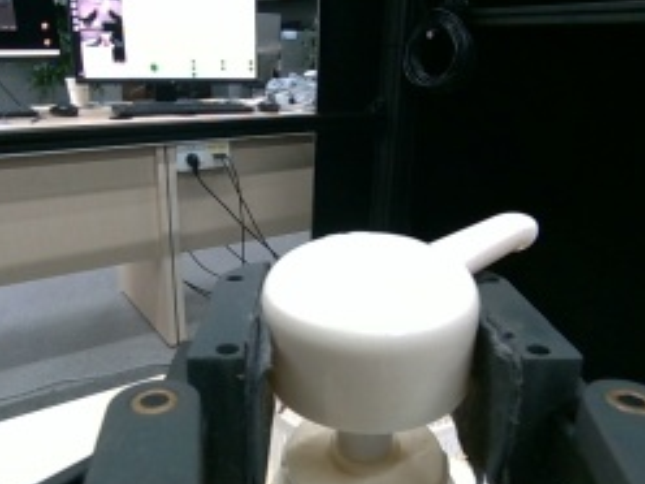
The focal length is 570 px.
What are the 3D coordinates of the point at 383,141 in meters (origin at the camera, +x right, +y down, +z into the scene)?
(0.157, -0.258, 1.481)

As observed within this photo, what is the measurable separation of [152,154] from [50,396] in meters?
0.758

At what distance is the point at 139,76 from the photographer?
184.9 cm

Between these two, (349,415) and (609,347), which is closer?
(349,415)

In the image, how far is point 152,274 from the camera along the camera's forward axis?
6.200ft

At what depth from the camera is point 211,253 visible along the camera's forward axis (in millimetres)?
2400

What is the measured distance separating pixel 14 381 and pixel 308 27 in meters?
4.358

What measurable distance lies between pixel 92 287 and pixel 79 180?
0.847m

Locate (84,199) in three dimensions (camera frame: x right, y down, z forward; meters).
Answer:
(-0.674, -0.121, 1.591)

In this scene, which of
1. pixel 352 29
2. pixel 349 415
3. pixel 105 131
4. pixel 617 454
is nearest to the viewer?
pixel 617 454

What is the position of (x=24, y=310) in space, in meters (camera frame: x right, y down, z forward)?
(-1.113, 0.258, 2.072)

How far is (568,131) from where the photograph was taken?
118.1 cm

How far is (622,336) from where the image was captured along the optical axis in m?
1.160

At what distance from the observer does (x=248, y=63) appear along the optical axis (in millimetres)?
2003

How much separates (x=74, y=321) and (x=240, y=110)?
3.172ft

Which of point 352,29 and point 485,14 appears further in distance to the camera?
point 352,29

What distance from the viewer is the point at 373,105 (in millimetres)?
1456

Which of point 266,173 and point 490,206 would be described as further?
point 266,173

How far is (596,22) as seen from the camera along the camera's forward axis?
107.5cm

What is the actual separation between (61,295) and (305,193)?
1.070 metres

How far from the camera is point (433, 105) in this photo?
1.430 m

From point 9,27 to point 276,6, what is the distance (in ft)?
13.381

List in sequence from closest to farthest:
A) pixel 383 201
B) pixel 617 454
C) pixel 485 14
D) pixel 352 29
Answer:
pixel 617 454 → pixel 485 14 → pixel 352 29 → pixel 383 201
